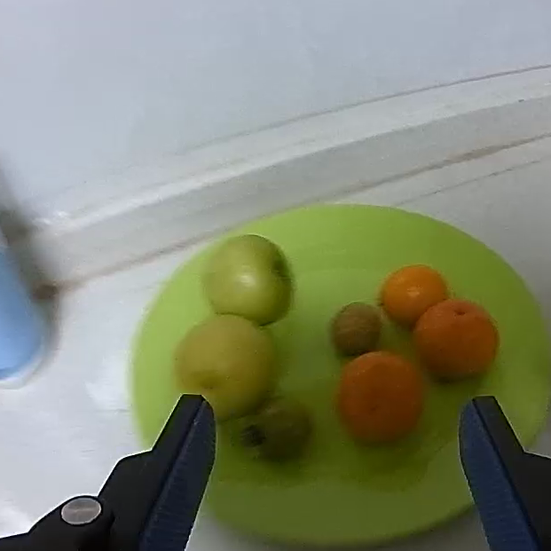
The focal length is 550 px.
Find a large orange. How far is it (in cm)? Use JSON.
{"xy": [410, 292], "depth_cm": 28.6}
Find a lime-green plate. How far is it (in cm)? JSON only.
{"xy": [341, 496], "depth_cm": 22.4}
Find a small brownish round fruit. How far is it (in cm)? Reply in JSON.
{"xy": [355, 328], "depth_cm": 27.9}
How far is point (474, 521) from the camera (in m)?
0.222
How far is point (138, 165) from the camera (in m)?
0.337
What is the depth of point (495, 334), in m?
0.261
